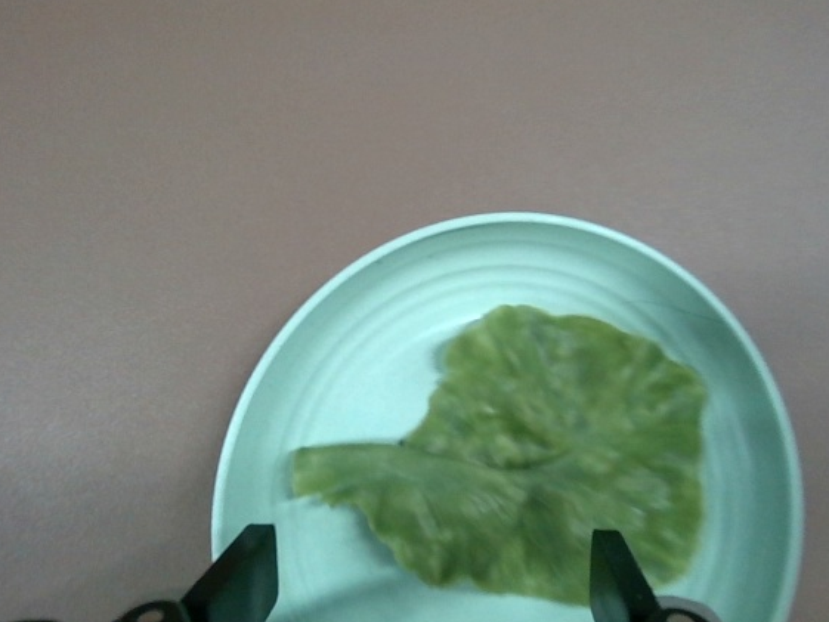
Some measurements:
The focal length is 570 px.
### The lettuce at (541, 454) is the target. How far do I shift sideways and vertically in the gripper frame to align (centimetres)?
Right by 3.5 cm; up by 2.0 cm.

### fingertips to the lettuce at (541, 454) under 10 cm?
Yep.

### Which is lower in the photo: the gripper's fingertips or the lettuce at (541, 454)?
The gripper's fingertips.

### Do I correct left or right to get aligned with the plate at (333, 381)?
Left.

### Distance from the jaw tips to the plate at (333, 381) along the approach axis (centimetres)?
3.0 cm.

